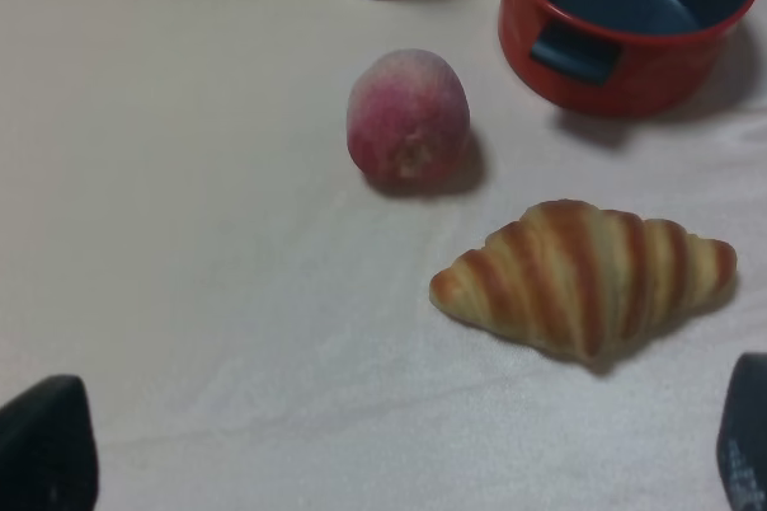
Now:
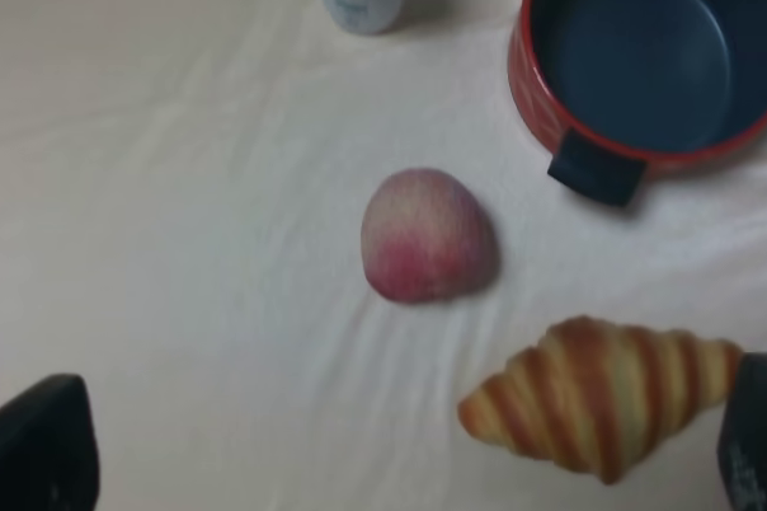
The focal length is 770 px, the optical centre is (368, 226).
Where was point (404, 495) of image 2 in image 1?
[367, 370]
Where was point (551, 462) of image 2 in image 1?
[534, 345]
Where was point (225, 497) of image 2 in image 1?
[170, 354]
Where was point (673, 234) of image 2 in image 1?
[658, 163]
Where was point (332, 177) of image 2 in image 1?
[328, 93]
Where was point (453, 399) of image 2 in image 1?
[429, 278]
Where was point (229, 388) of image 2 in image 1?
[196, 253]
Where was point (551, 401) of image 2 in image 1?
[529, 250]
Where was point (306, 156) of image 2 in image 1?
[306, 77]
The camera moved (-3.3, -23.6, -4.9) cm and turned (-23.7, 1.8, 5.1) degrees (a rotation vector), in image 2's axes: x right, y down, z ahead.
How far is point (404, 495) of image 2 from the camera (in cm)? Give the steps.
In image 1: (367, 370)
Lens distortion: small
Corrected for the turn = (367, 370) rotated by (23.7, -1.8, -5.1) degrees = (341, 48)
Disparity in y = 48 - 495 = -447 px
Pixels from centre = 48 - 226 = -178 px
Depth = (focal length * move down - pixels from centre * move ahead) / disparity = (770 * (-23.6) - (-178) * (-4.9)) / (-447) = (-18172 - 872.2) / (-447) = -19044.2 / (-447) = 42.6 cm
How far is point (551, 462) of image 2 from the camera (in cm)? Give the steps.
In image 1: (534, 345)
Lens distortion: small
Corrected for the turn = (534, 345) rotated by (23.7, -1.8, -5.1) degrees = (508, 7)
Disparity in y = 7 - 462 = -455 px
Pixels from centre = 7 - 226 = -219 px
Depth = (focal length * move down - pixels from centre * move ahead) / disparity = (770 * (-23.6) - (-219) * (-4.9)) / (-455) = (-18172 - 1073.1) / (-455) = -19245.1 / (-455) = 42.3 cm
